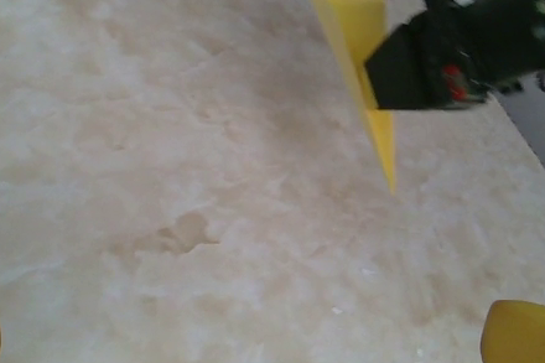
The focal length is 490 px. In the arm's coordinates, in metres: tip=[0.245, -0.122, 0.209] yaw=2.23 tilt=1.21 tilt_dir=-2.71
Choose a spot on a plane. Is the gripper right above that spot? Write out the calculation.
Plane: pixel (351, 5)
Spot straight below the gripper: below the image
Error right in the image ~ 0.125 m
Error up in the image ~ 0.267 m
Image right, in the arm's axes = (cos(yaw), sin(yaw)) = (cos(2.23), sin(2.23)) = (-0.612, 0.790)
Image up, in the arm's axes = (-sin(yaw), cos(yaw)) = (-0.790, -0.612)
Move = error right * image right + error up * image up = 0.125 * (-0.612, 0.790) + 0.267 * (-0.790, -0.612) = (-0.287, -0.065) m
Target = tip + move = (0.245, -0.122) + (-0.287, -0.065) = (-0.042, -0.187) m
Distance to move = sqrt((-0.287)**2 + (-0.065)**2) = 0.294 m
Lined up (within 0.02 m)? 0.294 >= 0.02, so no
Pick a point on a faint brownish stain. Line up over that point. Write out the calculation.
Faint brownish stain: pixel (172, 236)
Spot straight below the gripper: below the image
Error right in the image ~ 0.061 m
Error up in the image ~ 0.129 m
Image right, in the arm's axes = (cos(yaw), sin(yaw)) = (cos(2.23), sin(2.23)) = (-0.612, 0.790)
Image up, in the arm's axes = (-sin(yaw), cos(yaw)) = (-0.790, -0.612)
Move = error right * image right + error up * image up = 0.061 * (-0.612, 0.790) + 0.129 * (-0.790, -0.612) = (-0.139, -0.031) m
Target = tip + move = (0.245, -0.122) + (-0.139, -0.031) = (0.106, -0.153) m
Distance to move = sqrt((-0.139)**2 + (-0.031)**2) = 0.142 m
Already lined up (within 0.02 m)? 0.142 >= 0.02, so no
